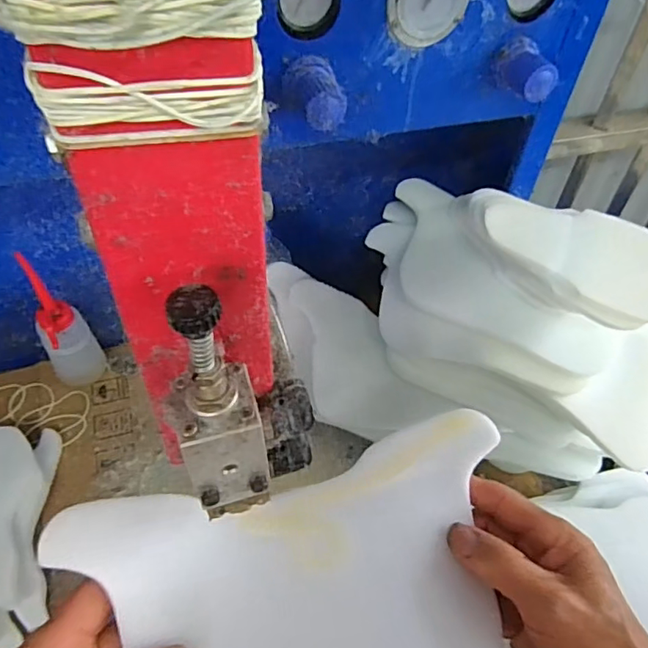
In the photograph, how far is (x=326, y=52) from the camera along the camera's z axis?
0.359 metres

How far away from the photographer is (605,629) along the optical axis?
269 millimetres

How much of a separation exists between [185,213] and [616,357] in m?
0.410

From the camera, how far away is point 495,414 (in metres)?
0.499

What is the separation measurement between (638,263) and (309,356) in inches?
11.77

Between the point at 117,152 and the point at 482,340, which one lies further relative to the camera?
the point at 482,340

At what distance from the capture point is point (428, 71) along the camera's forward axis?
39.2 centimetres

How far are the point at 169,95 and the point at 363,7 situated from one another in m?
0.246

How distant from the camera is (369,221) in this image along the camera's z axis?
0.619 m

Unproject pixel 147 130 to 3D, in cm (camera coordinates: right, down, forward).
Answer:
(-5.1, -5.6, 15.7)

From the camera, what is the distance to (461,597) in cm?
30.2

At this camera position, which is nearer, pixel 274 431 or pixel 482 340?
pixel 274 431

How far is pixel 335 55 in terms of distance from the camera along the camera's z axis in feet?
1.189

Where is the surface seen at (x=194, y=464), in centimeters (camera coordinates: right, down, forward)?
(-5.5, 6.0, 23.5)

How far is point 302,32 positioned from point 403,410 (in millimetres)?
362

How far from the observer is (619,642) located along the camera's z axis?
0.880ft

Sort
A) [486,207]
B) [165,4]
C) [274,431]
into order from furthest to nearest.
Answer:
[486,207] > [274,431] > [165,4]

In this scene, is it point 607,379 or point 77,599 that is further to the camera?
point 607,379

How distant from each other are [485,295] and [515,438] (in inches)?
5.40

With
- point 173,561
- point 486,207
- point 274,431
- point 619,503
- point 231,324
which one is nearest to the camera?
point 231,324

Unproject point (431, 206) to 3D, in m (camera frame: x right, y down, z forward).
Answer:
(0.101, -0.111, 0.514)

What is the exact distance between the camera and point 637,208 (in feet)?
2.856

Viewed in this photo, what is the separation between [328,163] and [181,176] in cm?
40.4
